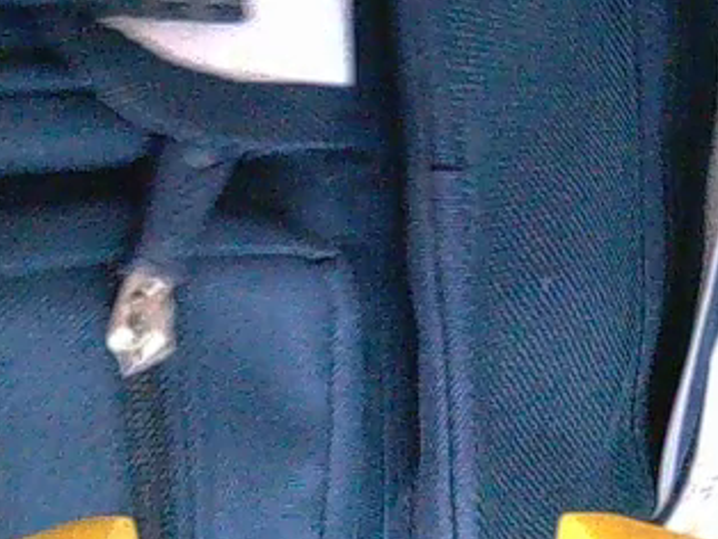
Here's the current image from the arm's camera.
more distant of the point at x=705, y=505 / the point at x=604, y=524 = The point at x=705, y=505
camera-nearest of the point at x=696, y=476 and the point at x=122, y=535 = The point at x=122, y=535
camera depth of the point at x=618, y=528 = 9 cm
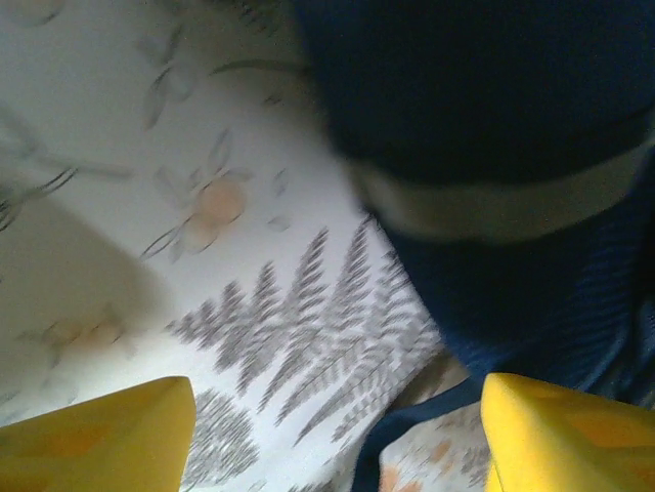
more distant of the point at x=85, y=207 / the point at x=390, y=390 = The point at x=390, y=390
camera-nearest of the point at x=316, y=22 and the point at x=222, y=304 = The point at x=316, y=22
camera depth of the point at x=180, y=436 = 9 cm
